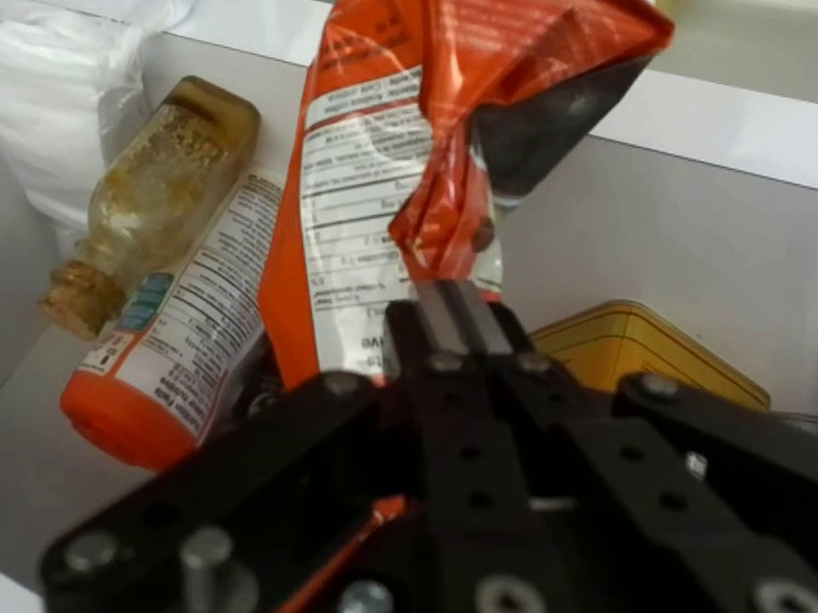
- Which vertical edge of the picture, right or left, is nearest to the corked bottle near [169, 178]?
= left
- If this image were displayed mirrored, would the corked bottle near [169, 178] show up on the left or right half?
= right
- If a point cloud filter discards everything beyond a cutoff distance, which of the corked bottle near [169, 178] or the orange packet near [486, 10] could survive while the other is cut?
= the orange packet
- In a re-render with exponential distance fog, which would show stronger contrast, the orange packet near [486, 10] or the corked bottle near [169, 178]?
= the orange packet
